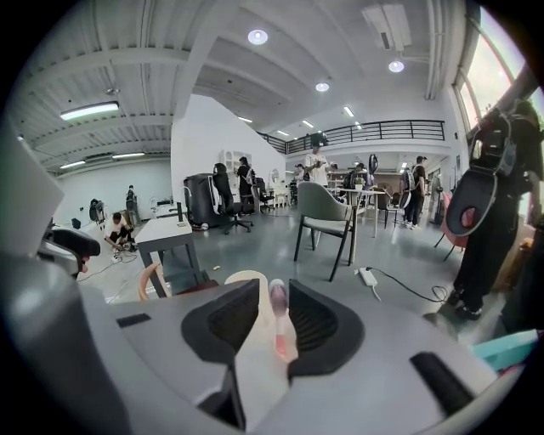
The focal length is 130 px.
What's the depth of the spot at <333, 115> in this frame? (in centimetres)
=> 500 centimetres.
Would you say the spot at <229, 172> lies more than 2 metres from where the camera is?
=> Yep.
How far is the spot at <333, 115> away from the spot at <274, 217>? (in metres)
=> 6.04 metres.
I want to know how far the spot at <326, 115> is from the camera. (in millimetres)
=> 5200 millimetres.
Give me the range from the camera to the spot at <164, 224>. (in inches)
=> 38 inches.
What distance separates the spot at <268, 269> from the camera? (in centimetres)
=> 117 centimetres.
